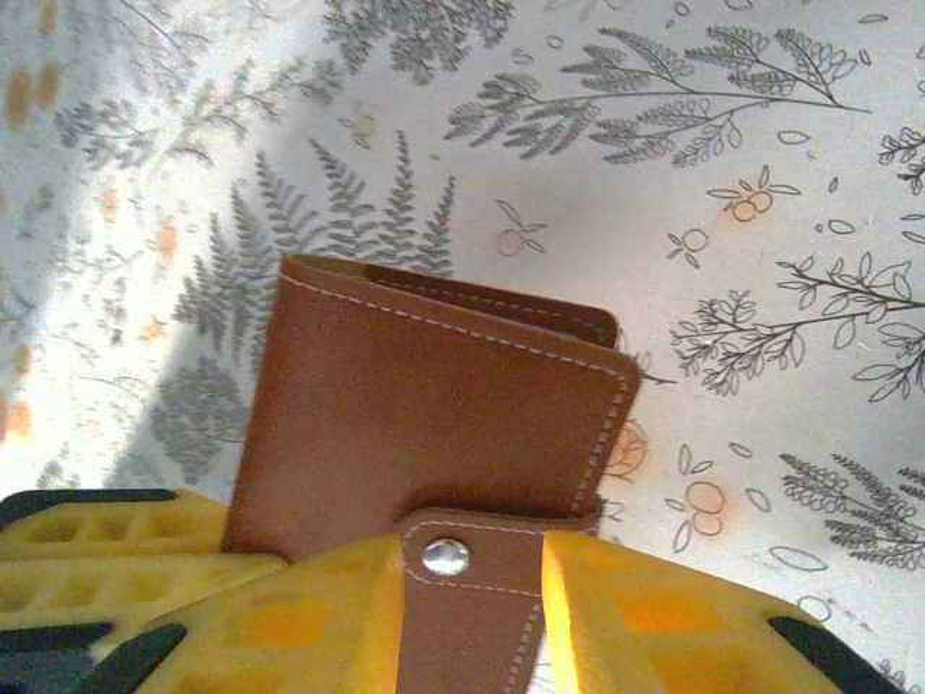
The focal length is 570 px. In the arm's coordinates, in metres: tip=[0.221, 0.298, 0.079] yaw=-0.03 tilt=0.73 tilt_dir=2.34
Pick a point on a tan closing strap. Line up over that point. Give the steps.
Tan closing strap: pixel (473, 622)
Going straight down, the gripper lands at: (533, 529)
Offset right in the picture ≈ -0.017 m
Offset up in the picture ≈ -0.024 m
Picture right, in the arm's axes = (cos(yaw), sin(yaw)) = (cos(-0.03), sin(-0.03)) = (1.000, -0.030)
Picture up, in the arm's axes = (-sin(yaw), cos(yaw)) = (0.030, 1.000)
Move = offset right · picture right + offset up · picture up = -0.017 · (1.000, -0.030) + (-0.024) · (0.030, 1.000) = (-0.018, -0.023) m
Target = tip + move = (0.221, 0.298) + (-0.018, -0.023) = (0.203, 0.275) m
Distance to move = √((-0.018)² + (-0.023)²) = 0.029 m
Already lined up (within 0.02 m)? 0.029 ≥ 0.02, so no
